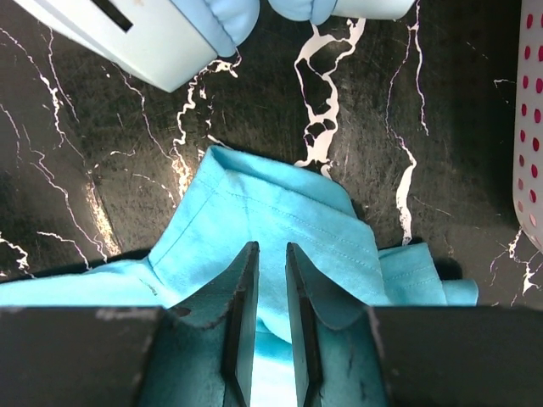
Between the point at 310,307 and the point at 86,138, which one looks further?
the point at 86,138

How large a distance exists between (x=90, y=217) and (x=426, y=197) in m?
0.18

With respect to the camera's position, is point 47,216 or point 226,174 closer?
point 226,174

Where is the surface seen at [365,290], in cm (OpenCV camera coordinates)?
(4.3, 4.0, 15.9)

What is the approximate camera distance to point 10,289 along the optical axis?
20.3 centimetres

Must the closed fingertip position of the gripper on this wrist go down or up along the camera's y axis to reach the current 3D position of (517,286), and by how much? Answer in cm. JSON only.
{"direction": "down", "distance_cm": 2.6}

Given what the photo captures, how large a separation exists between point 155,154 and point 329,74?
9.5 centimetres

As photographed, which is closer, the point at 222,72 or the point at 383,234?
the point at 222,72

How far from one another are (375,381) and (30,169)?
20.4 centimetres

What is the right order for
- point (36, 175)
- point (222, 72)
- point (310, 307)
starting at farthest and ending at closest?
point (36, 175), point (222, 72), point (310, 307)

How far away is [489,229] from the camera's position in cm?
17.8

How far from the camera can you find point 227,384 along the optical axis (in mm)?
63

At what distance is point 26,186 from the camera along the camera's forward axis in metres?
0.18

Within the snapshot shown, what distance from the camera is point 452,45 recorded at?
146 mm

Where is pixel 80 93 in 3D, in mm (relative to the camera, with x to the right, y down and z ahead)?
(-95, -55, 160)

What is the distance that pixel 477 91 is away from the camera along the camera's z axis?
0.500 ft

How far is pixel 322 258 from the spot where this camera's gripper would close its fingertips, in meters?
0.03

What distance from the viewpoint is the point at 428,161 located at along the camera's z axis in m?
0.17

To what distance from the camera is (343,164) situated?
0.17 metres

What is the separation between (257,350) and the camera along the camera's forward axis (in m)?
0.19

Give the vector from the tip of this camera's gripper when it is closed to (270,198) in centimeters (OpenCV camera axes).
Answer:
(-0.1, -2.4, 2.1)

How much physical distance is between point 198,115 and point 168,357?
14.3cm

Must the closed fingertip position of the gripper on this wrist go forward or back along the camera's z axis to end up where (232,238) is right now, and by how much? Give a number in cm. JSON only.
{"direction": "forward", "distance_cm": 2.8}

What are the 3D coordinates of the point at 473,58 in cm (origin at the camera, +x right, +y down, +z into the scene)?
(8.9, -6.7, 14.8)

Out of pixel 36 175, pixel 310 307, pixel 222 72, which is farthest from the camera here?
pixel 36 175

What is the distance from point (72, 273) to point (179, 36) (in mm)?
172

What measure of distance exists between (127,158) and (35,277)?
10.3 centimetres
